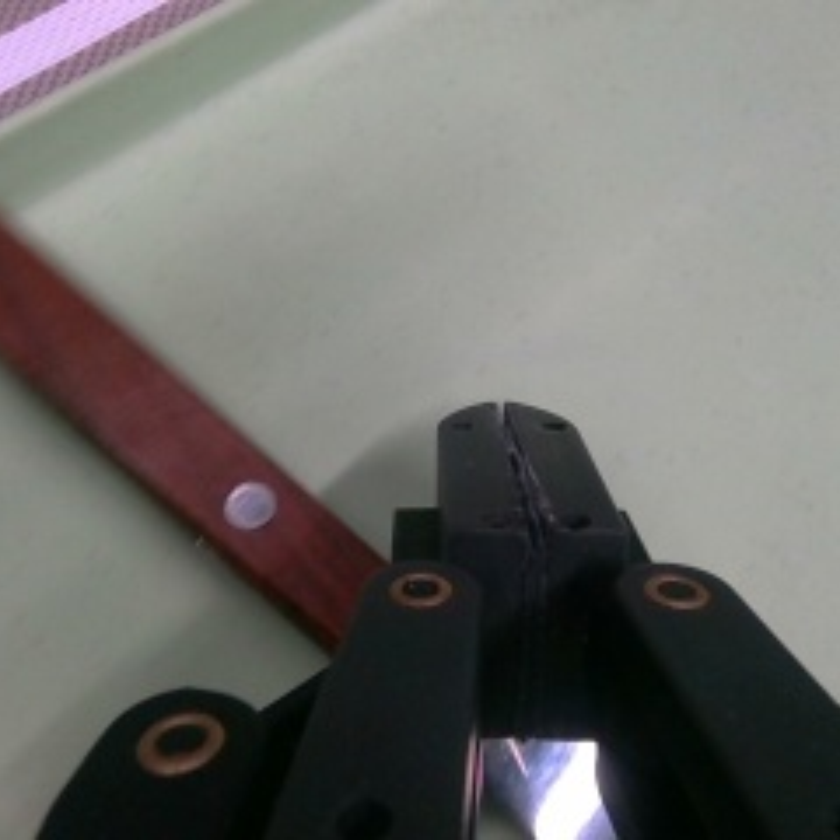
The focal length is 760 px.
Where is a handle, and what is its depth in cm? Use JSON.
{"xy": [152, 421], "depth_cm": 10.7}
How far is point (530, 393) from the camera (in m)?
0.121
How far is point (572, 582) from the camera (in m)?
0.076
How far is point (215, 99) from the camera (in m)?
0.134
